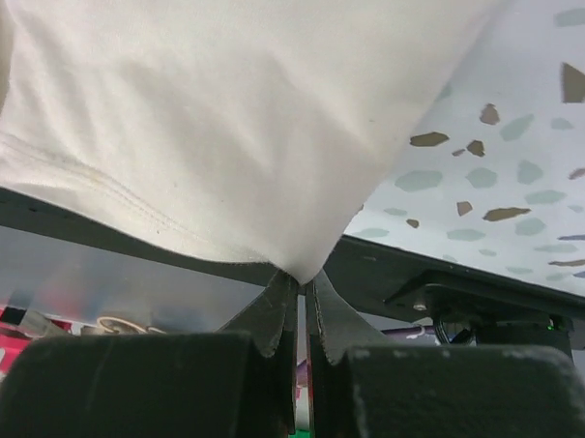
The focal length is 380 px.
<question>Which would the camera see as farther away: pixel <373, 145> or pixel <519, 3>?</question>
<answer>Pixel <373, 145>.</answer>
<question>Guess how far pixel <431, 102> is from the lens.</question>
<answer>0.120 meters.</answer>
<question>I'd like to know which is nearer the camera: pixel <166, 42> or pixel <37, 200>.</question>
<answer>Pixel <166, 42>.</answer>
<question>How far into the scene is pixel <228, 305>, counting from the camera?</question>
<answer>0.385 meters.</answer>
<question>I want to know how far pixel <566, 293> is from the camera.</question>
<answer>0.256 meters.</answer>
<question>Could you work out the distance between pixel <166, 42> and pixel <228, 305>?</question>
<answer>0.307 meters.</answer>
